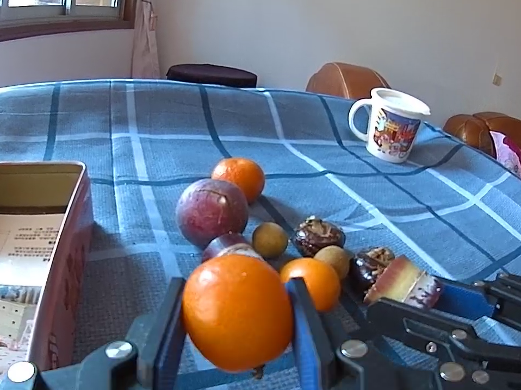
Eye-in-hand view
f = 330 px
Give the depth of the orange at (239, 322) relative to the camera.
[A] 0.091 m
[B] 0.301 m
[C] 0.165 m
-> A
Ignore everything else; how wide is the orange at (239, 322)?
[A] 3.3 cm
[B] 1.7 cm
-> A
